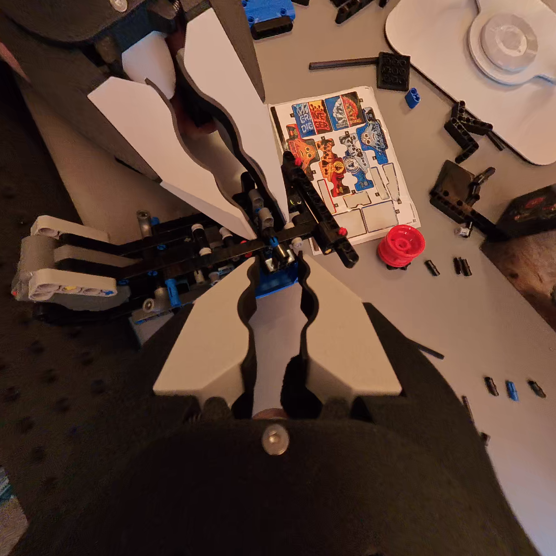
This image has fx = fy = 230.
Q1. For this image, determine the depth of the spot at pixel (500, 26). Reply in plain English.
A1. The distance between the camera and the spot at pixel (500, 26) comes out to 236mm.

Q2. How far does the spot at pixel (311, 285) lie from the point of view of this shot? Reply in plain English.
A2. Relative to the camera, the spot at pixel (311, 285) sits at a depth of 103mm.

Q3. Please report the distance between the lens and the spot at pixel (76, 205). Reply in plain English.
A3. In camera coordinates, the spot at pixel (76, 205) has a depth of 187mm.

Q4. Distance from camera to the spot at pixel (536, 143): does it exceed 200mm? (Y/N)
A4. Y.

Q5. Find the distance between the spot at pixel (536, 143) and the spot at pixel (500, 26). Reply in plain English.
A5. Measured in 3D, the distance from the spot at pixel (536, 143) to the spot at pixel (500, 26) is 124mm.

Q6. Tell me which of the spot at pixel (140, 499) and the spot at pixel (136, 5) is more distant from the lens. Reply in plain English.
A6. Of the spot at pixel (140, 499) and the spot at pixel (136, 5), the more distant from the viewpoint is the spot at pixel (136, 5).

